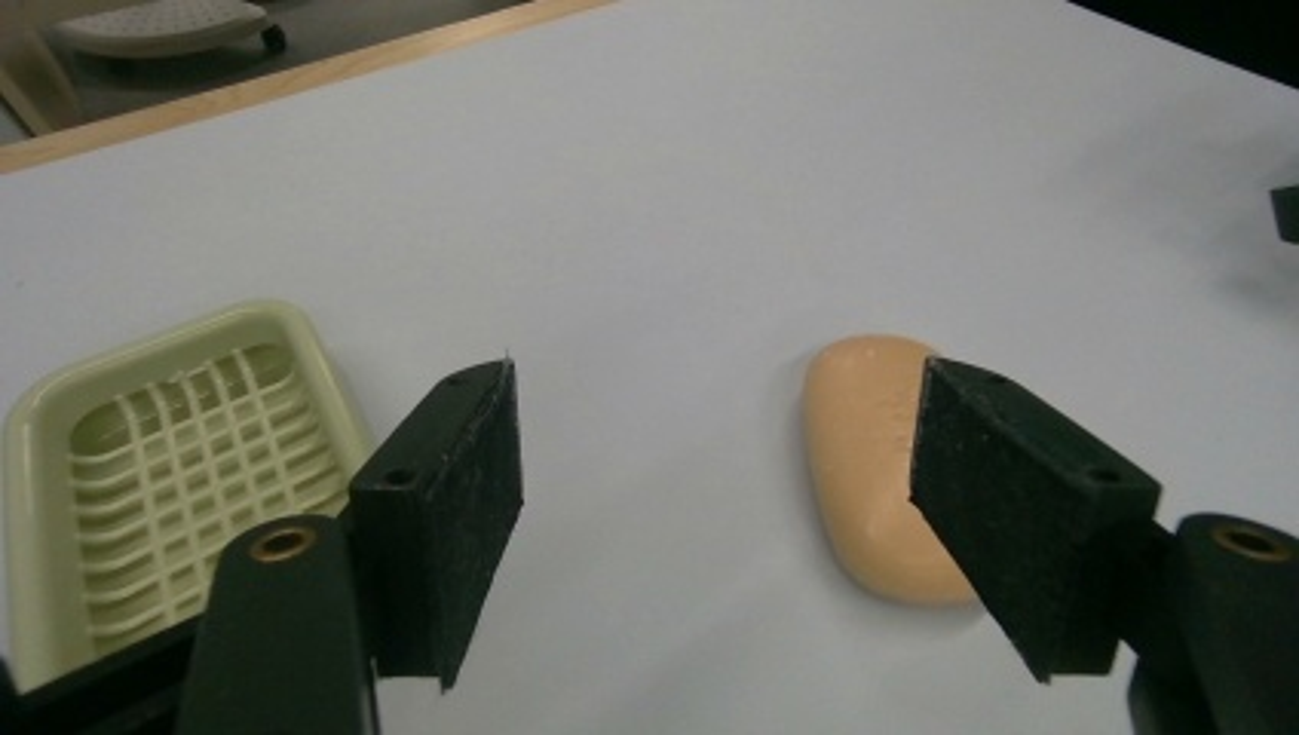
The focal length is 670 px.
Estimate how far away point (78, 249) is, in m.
0.279
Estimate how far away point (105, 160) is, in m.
0.320
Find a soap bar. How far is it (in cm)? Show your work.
Location: (868, 372)
Opposite edges: (859, 339), (902, 599)
Size in pixels = √((902 - 859)² + (599 - 339)²) = 264 px
Actual size ≈ 8.2 cm
Depth = focal length × actual size / size in pixels = 670 × 8.2 / 264 = 20.8 cm
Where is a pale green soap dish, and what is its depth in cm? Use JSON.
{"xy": [191, 436], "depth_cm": 20.5}
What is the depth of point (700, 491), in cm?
20.9
